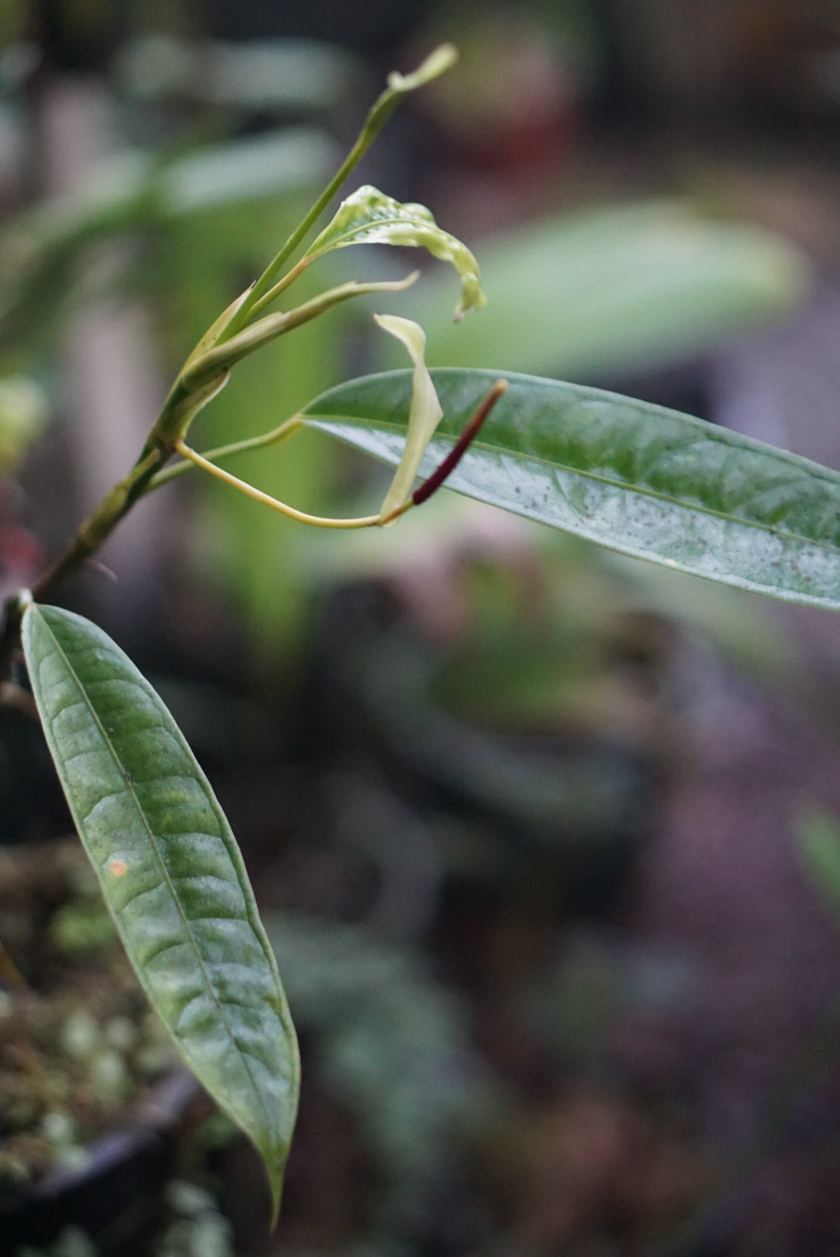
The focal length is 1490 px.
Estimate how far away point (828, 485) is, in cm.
31.8
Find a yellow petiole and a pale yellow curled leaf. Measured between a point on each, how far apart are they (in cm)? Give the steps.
Yellow petiole: at (281, 504), depth ≈ 29.0 cm
Pale yellow curled leaf: at (416, 412), depth ≈ 27.8 cm
Difference in the image plane ≈ 3.1 cm
Depth difference = 29.0 − 27.8 = 1.2 cm
Distance = √(difference in the image plane² + depth difference²) = √(3.1² + 1.2²) = 3.3 cm
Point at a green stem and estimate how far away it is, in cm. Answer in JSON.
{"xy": [341, 175], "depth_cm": 27.7}
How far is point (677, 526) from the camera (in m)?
0.317
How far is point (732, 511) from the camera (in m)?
0.319
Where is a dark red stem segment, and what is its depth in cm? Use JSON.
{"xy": [459, 445], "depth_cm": 27.0}
